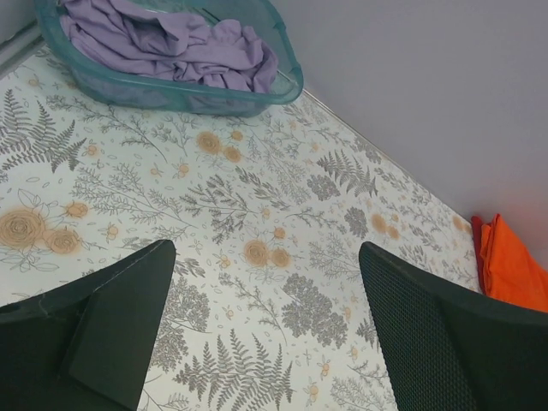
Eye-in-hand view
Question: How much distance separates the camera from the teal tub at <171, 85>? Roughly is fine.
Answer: around 44 cm

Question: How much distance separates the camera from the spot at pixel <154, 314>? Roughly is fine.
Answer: around 13 cm

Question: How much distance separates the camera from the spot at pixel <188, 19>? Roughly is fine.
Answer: around 56 cm

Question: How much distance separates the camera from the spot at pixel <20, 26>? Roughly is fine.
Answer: around 43 cm

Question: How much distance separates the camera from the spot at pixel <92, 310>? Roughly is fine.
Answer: around 8 cm

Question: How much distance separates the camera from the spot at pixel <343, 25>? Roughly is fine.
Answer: around 59 cm

